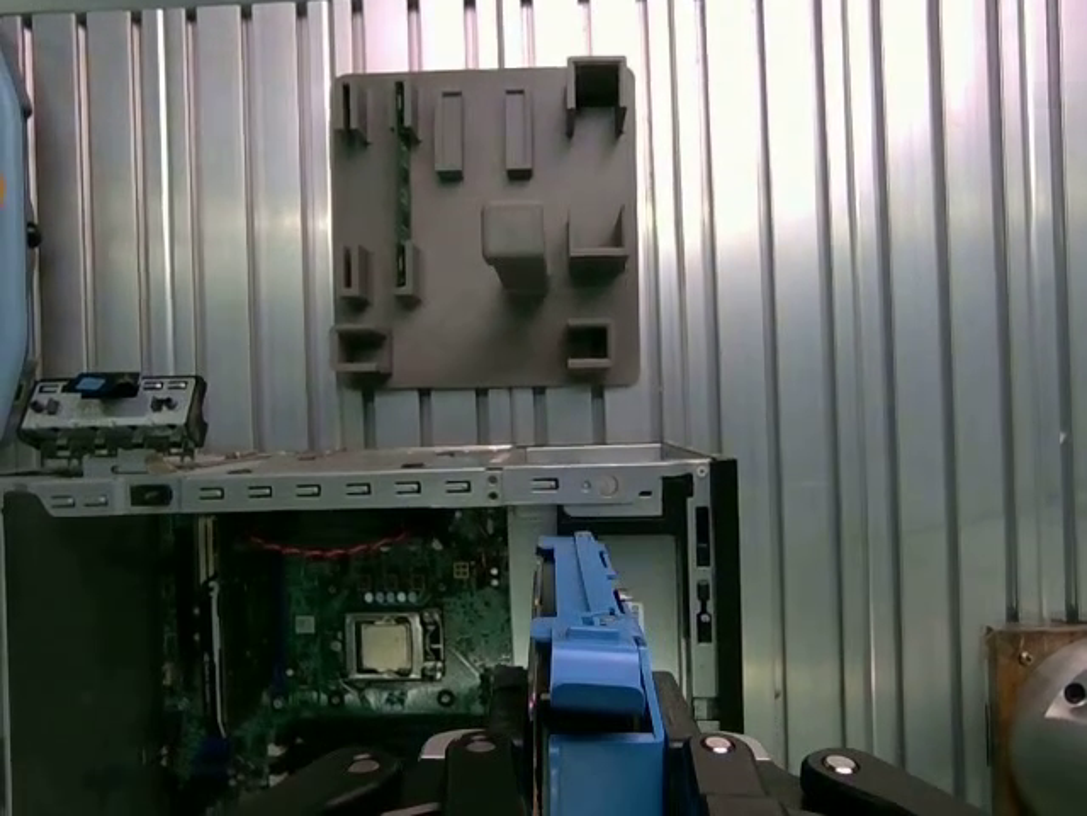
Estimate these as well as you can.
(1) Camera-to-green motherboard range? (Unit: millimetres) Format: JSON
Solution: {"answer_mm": 448}
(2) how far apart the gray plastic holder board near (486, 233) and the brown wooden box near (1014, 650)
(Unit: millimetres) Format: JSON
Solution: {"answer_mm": 440}
